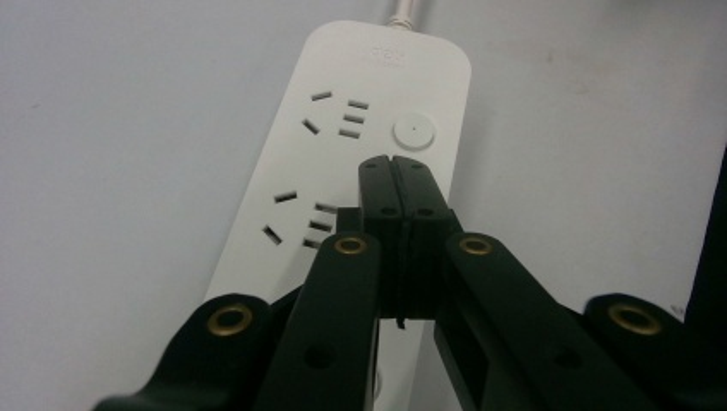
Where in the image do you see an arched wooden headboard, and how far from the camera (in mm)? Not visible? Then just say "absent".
absent
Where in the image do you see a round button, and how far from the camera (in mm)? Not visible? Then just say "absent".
<414, 132>, 133 mm
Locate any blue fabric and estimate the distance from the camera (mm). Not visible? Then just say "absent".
absent
